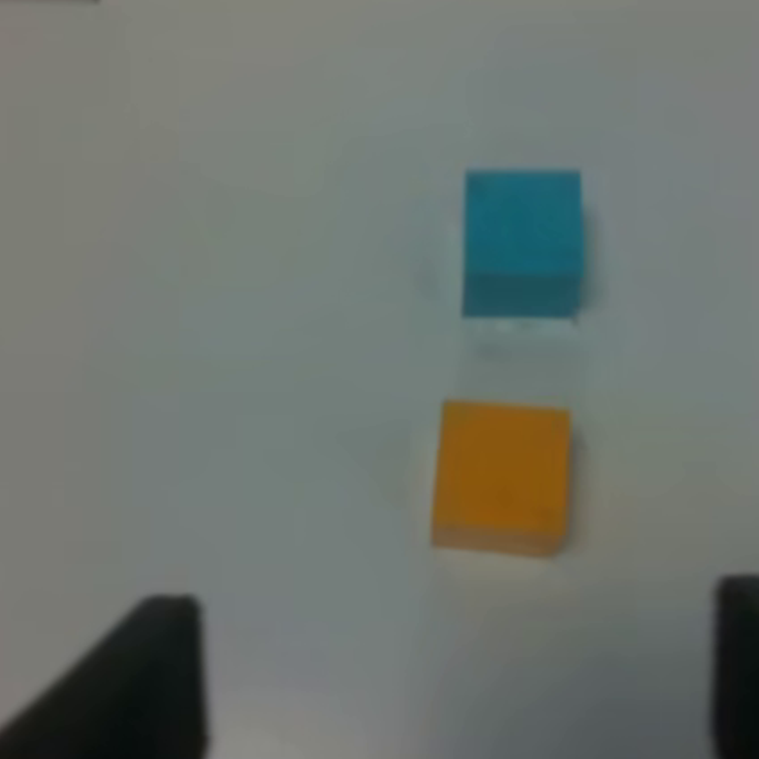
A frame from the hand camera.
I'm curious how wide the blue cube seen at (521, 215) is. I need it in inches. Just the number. 1.5
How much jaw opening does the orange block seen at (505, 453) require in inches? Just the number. 1.6
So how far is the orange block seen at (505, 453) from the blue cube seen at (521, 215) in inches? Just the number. 3.3
